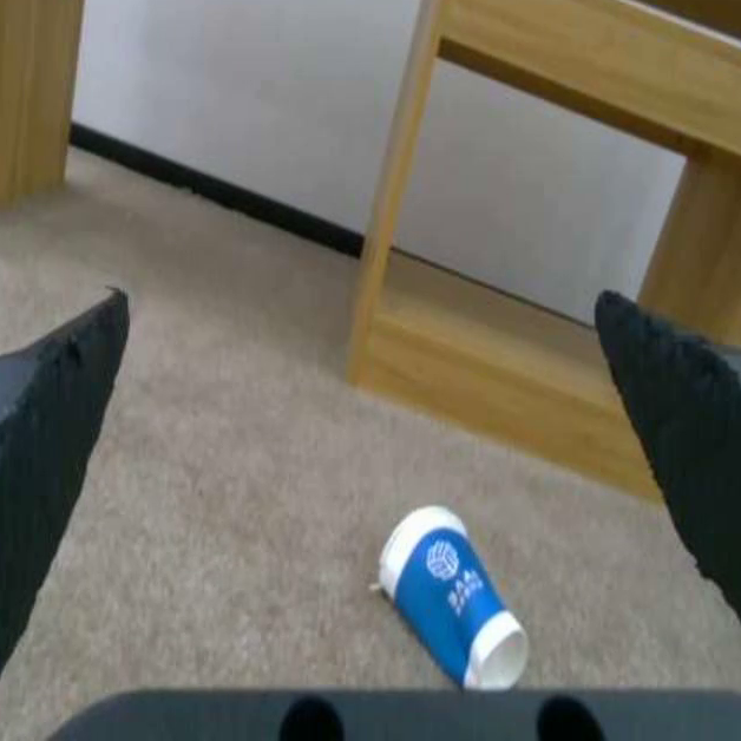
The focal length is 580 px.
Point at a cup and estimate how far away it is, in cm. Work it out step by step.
Pixel: (433, 577)
Opposite edges: (412, 627), (491, 582)
Apparent span = √((491 - 412)² + (627 - 582)²) = 91 px
Actual span ≈ 7.6 cm
Distance from the camera = focal length × actual span / apparent span = 580 × 7.6 / 91 = 48.4 cm
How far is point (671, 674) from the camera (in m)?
0.582
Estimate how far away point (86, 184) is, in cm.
128.1
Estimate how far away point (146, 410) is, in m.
0.663
